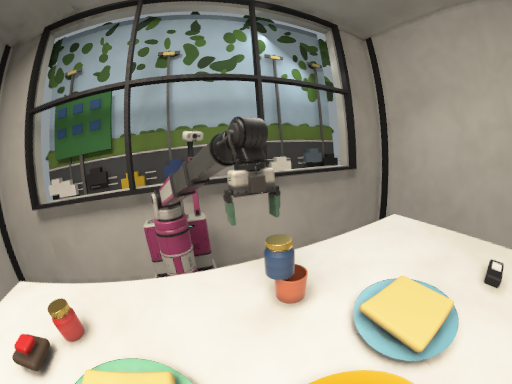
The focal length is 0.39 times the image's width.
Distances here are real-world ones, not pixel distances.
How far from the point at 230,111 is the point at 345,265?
184.2 cm

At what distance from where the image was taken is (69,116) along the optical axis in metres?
1.256

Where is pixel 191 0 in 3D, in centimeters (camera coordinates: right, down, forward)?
(-65.7, -194.9, 125.2)

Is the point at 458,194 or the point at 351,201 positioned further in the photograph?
the point at 351,201

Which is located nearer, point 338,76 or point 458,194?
point 458,194

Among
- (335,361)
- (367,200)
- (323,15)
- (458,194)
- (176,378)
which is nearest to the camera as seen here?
(176,378)

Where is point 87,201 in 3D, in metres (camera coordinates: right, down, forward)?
(-1.413, 0.080, 1.230)

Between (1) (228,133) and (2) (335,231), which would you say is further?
(2) (335,231)

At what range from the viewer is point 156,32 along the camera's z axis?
149.2 cm

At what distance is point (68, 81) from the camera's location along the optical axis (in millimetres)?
1219

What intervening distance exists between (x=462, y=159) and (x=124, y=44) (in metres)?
3.935

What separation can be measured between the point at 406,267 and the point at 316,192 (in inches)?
65.88

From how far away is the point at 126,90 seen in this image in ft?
3.964

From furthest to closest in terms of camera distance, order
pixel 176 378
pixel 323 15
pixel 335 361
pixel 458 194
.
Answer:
1. pixel 323 15
2. pixel 458 194
3. pixel 335 361
4. pixel 176 378

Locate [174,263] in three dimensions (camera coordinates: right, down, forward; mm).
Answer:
(-512, 449, 1112)

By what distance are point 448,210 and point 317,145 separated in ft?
6.188

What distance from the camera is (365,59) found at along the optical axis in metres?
2.193

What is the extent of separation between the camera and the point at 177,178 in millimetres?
745

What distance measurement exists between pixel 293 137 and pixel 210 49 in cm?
141.3

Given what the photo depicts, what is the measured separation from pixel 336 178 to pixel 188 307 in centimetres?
217.2

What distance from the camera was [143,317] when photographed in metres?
0.399

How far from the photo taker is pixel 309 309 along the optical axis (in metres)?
0.435

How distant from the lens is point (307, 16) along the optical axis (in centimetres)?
165.4
